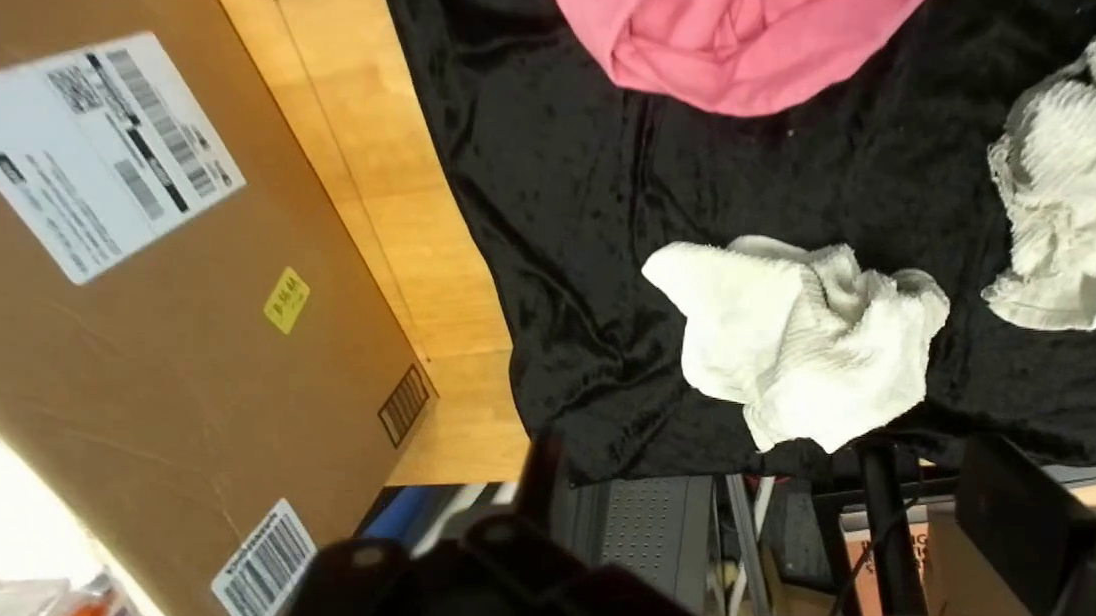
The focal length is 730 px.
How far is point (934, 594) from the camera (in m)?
1.035
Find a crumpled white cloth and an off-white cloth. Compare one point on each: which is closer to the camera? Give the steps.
Crumpled white cloth: pixel (810, 335), depth ≈ 51.5 cm
Off-white cloth: pixel (1075, 184), depth ≈ 42.2 cm
Compare the depths: 42.2 < 51.5
Answer: off-white cloth
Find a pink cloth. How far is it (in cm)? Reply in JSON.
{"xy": [745, 44], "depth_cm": 45.3}
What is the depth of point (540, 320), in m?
0.611
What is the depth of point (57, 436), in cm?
35.3
